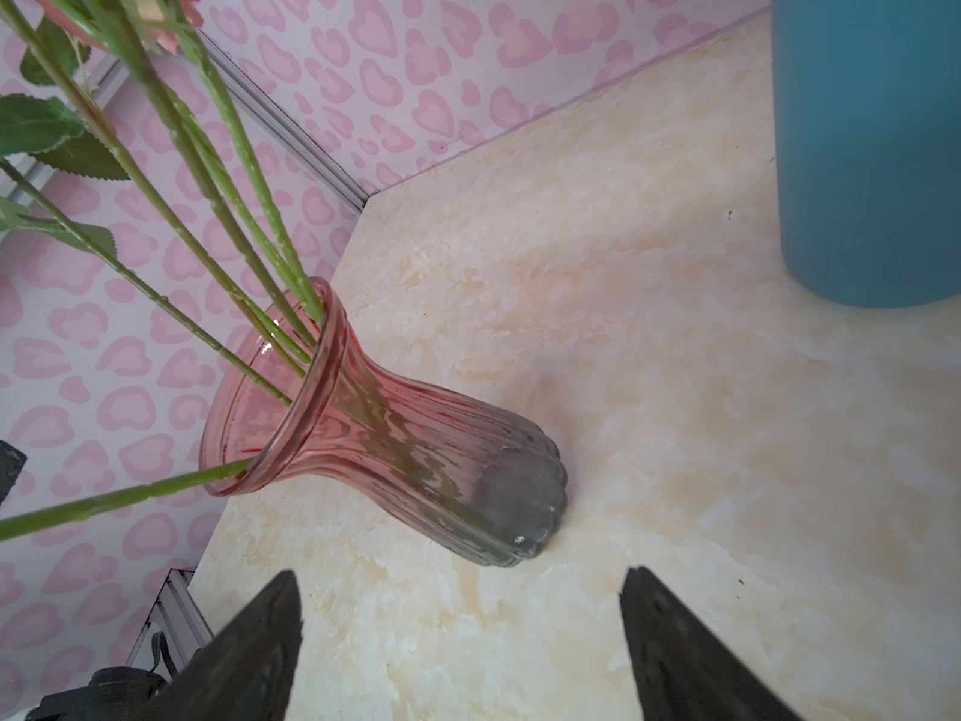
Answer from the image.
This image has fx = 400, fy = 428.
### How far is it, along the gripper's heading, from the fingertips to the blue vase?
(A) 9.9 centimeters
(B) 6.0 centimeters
(A)

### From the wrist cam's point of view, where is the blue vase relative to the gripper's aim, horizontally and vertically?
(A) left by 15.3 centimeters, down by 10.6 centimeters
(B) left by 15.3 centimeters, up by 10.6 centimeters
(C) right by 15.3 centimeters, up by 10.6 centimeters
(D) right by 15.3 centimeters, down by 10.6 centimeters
(C)

